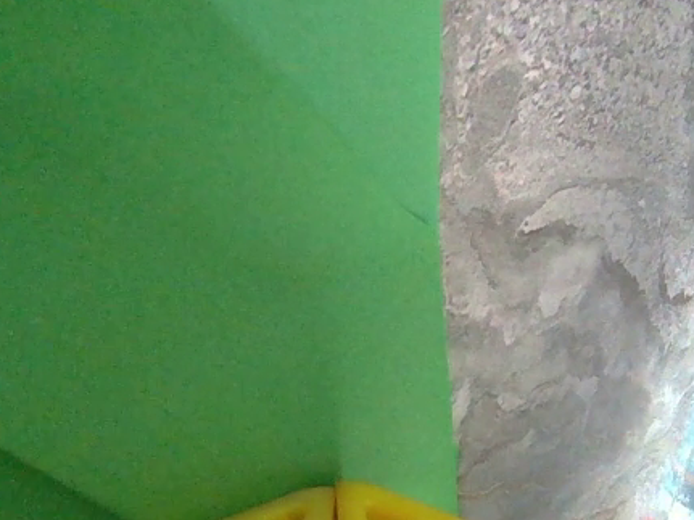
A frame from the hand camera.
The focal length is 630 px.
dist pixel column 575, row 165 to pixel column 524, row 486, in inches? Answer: 3.0
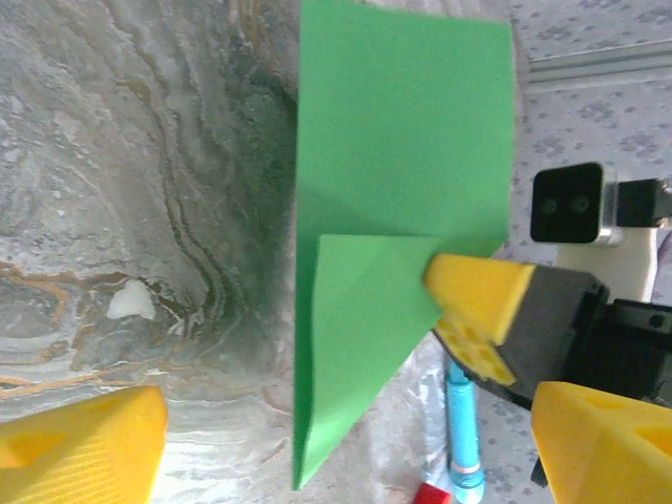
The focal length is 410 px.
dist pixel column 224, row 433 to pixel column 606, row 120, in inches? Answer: 28.5
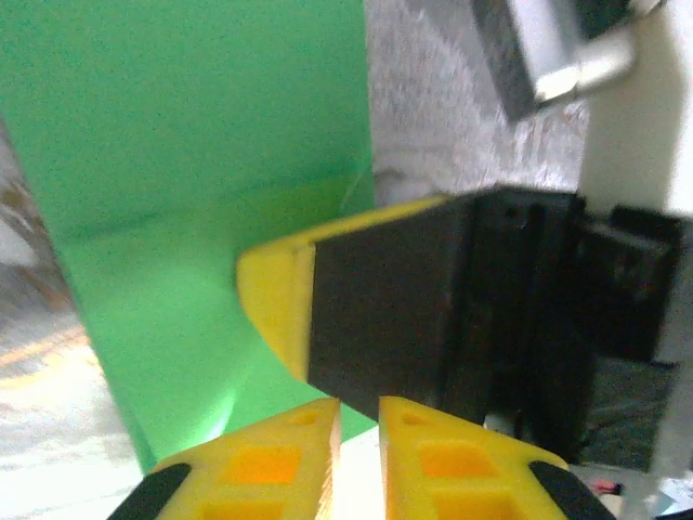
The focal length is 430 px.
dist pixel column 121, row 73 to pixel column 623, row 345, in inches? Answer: 4.6
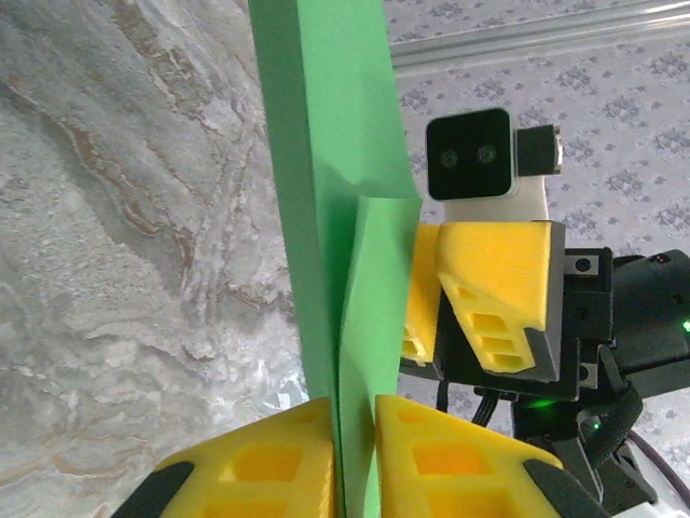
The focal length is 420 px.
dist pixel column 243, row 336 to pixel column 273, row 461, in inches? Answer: 12.7
